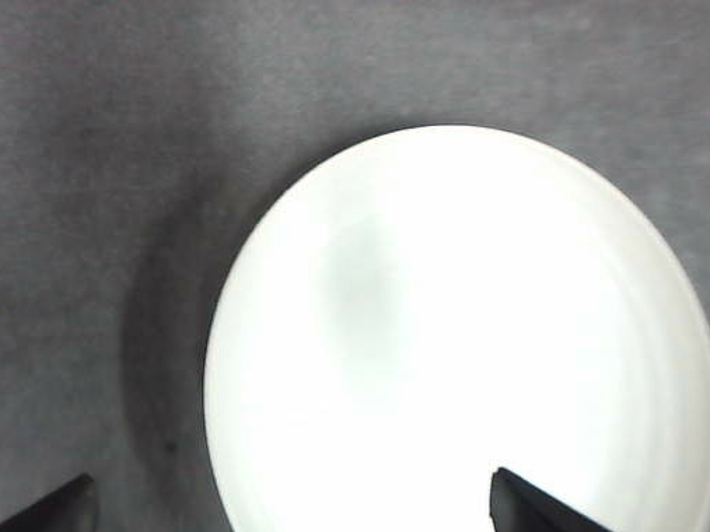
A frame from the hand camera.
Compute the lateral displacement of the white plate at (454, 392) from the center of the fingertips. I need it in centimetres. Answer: right 6.2 cm
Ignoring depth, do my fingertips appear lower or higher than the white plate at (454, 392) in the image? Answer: lower
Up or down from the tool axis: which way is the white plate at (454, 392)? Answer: down
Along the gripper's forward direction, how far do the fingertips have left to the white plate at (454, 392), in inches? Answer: 5.0 in
